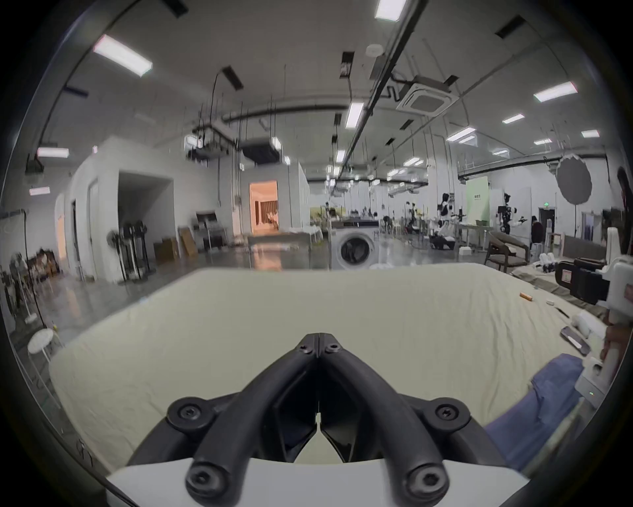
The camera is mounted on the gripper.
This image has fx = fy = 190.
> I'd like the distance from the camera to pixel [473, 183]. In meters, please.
It's 4.07 meters away.
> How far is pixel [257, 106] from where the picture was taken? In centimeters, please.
Maybe 502 centimeters.
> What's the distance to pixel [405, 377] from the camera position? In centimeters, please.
That's 31 centimeters.
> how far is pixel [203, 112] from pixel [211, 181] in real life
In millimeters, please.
About 2675 millimeters apart.
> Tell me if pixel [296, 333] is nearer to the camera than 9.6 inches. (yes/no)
No
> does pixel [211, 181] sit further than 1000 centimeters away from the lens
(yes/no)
No
